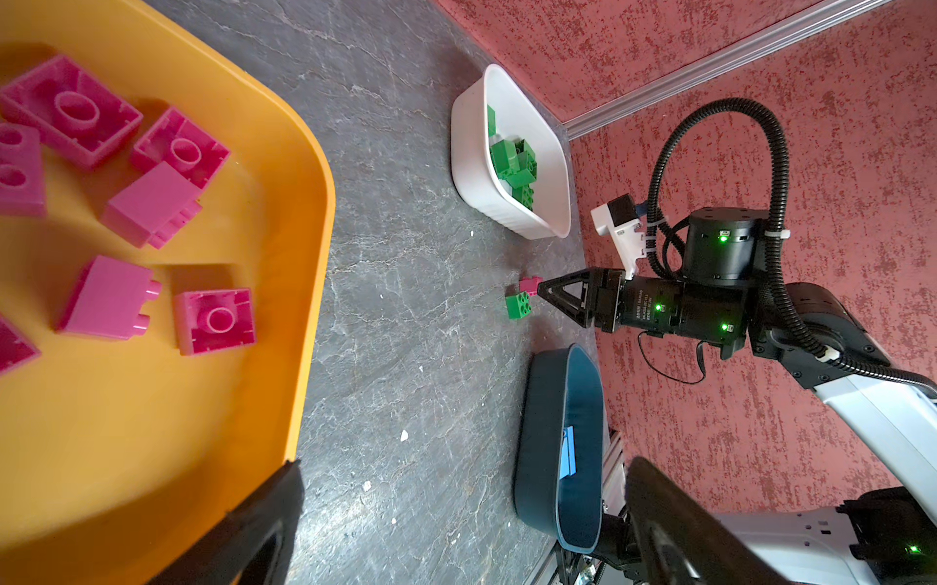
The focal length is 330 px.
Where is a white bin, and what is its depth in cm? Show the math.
Location: (496, 92)
Endpoints: (456, 99), (565, 237)
Size in pixels = sqrt((565 - 456)^2 + (237 - 99)^2) = 176 px
Real size ≈ 25.1 cm
Depth = focal length * real size / size in pixels = 330 * 25.1 / 176 = 47.1 cm
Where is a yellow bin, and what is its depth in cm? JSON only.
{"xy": [144, 435], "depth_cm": 16.9}
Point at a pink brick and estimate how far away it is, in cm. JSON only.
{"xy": [115, 287], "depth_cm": 14.5}
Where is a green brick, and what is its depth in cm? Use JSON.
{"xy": [519, 303], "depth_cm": 46.9}
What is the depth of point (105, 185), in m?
0.169
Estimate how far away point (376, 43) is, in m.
0.338
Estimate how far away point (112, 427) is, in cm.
16.1
